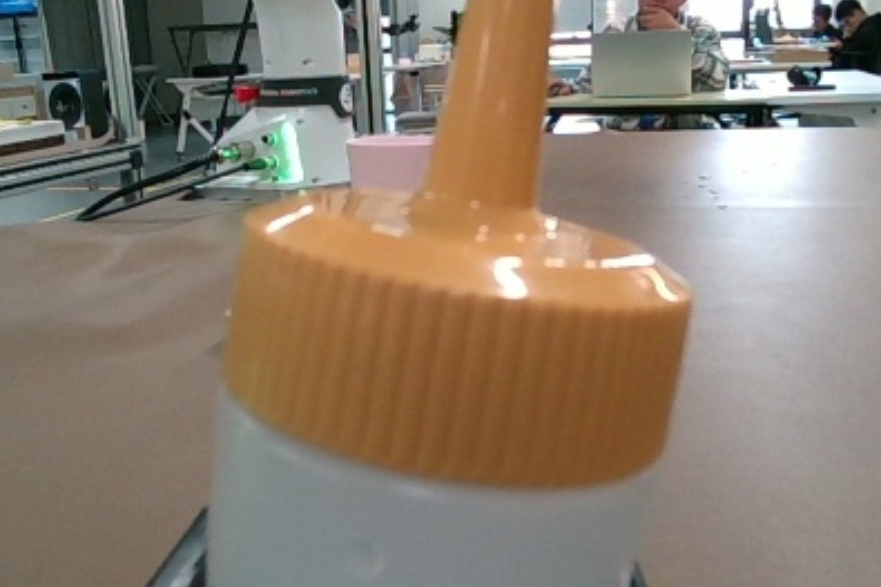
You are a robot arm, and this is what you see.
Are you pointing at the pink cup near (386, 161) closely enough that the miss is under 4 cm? No.
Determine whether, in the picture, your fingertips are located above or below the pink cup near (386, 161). Below.
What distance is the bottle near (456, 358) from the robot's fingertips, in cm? Around 9.3 cm.
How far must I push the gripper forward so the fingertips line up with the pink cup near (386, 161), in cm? Around 39.8 cm.
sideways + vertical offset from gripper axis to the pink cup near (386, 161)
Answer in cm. 4.1 cm to the left, 6.0 cm up.
